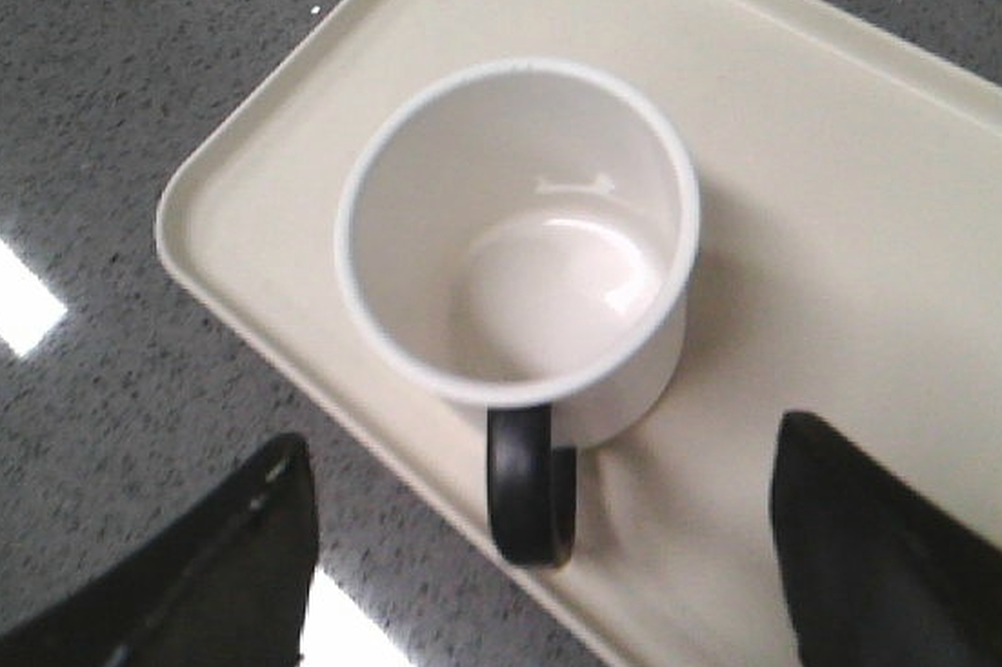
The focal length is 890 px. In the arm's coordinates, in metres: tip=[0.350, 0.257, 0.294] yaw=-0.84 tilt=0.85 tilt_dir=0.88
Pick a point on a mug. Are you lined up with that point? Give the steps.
Mug: pixel (519, 217)
Going straight down, the gripper lands at: (655, 618)
Gap right in the image: about -0.038 m
Gap up in the image: about 0.132 m
Image right, in the arm's axes = (cos(yaw), sin(yaw)) = (cos(-0.84), sin(-0.84)) = (0.667, -0.745)
Image up, in the arm's axes = (-sin(yaw), cos(yaw)) = (0.745, 0.667)
Move = gap right * image right + gap up * image up = -0.038 * (0.667, -0.745) + 0.132 * (0.745, 0.667) = (0.073, 0.116) m
Goal = tip + move = (0.350, 0.257) + (0.073, 0.116) = (0.423, 0.373) m
Distance to move = sqrt(0.073^2 + 0.116^2) = 0.137 m
Lined up (within 0.02 m)? 0.137 >= 0.02, so no
